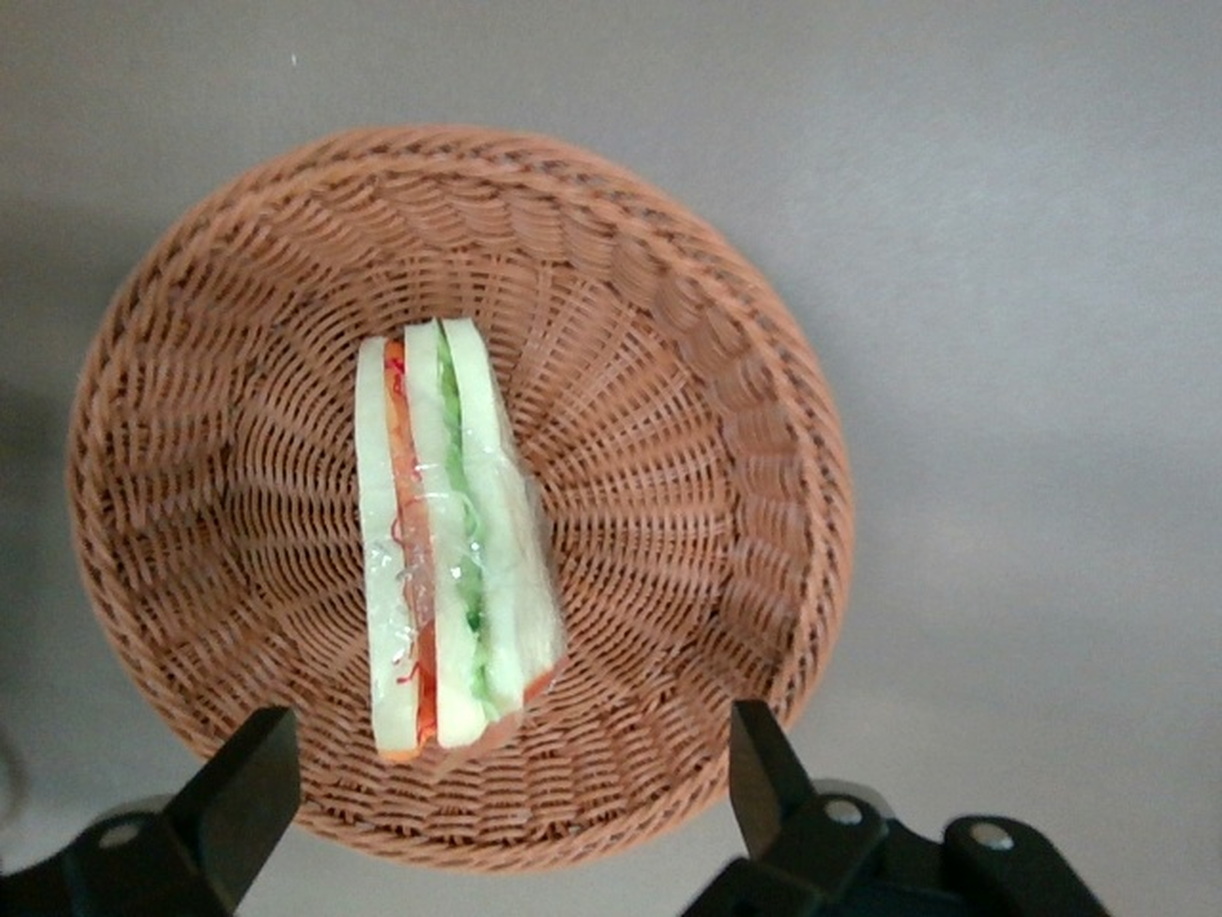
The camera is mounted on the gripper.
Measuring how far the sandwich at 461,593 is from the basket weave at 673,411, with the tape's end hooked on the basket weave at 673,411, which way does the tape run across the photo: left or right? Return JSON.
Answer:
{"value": "left"}
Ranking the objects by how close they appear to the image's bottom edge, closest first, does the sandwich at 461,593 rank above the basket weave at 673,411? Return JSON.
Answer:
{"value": "yes"}
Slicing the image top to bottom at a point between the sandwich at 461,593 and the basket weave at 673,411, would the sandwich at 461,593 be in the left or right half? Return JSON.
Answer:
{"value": "left"}
